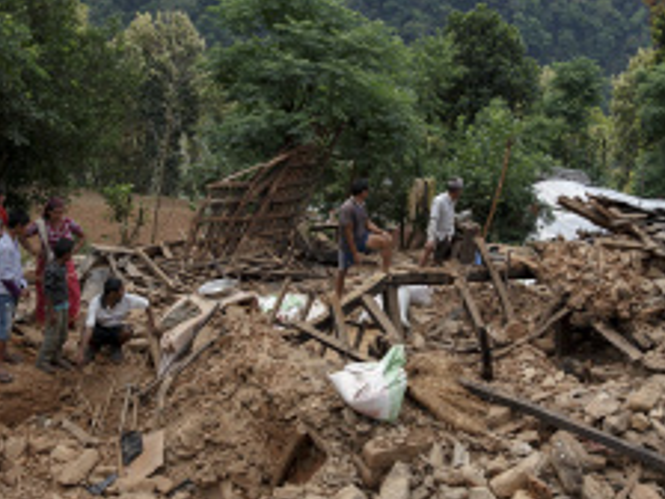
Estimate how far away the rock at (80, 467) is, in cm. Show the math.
Opposite edges: (57, 484), (99, 452)
Physical span ≈ 39.8 cm
Span in the image = √((99 − 57)² + (484 − 452)²) = 53 px
Focal length ≈ 780 px
Depth = focal length × physical span ÷ span in the image = 780 × 39.8 ÷ 53 = 585.7 cm
